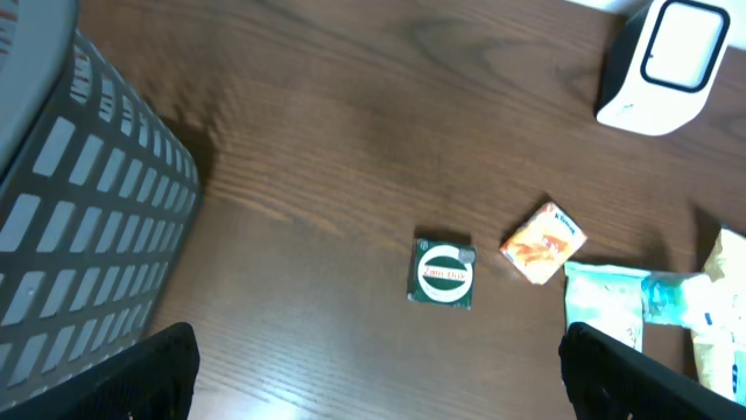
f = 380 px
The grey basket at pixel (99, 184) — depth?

About 21.2 cm.

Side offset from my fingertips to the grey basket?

About 15.5 cm left, I think.

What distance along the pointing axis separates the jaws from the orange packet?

About 26.6 cm along the axis.

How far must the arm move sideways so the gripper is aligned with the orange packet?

My estimate is 17.9 cm right.

